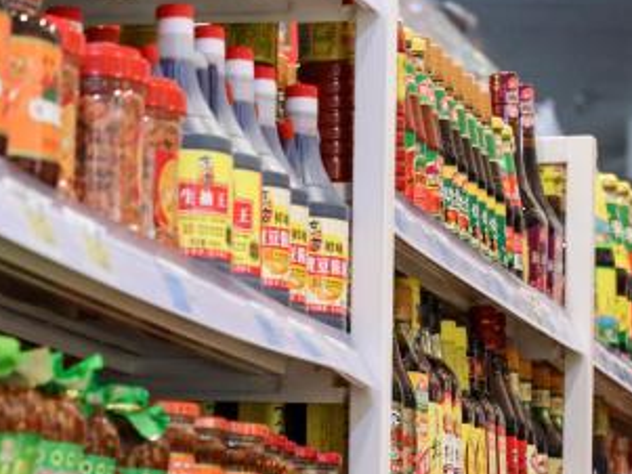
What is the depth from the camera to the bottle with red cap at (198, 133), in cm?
263.3
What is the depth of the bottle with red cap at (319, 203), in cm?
299.6
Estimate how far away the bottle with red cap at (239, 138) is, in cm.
272.9
